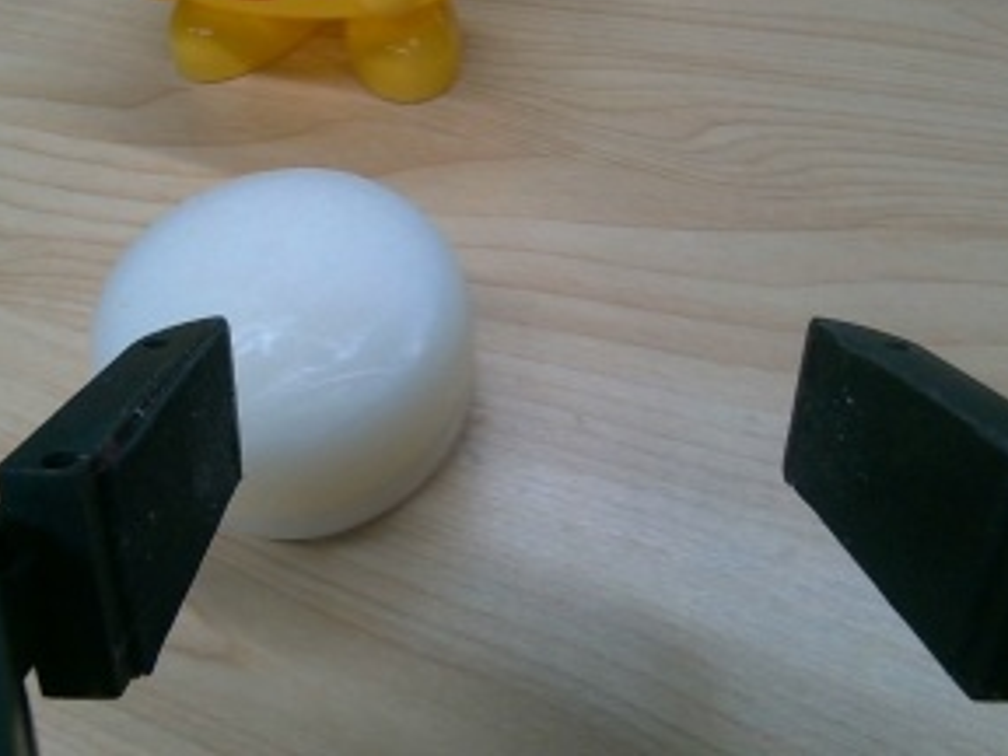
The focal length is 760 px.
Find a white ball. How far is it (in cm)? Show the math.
Position in the image: (299, 253)
Edges: (189, 201), (417, 485)
Size in the image = sqrt((417 - 189)^2 + (485 - 201)^2) = 364 px
True size ≈ 6.6 cm
Depth = focal length * true size / size in the image = 760 * 6.6 / 364 = 13.8 cm
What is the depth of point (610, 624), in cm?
12.7
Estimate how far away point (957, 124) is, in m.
0.193
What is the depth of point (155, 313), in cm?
12.6
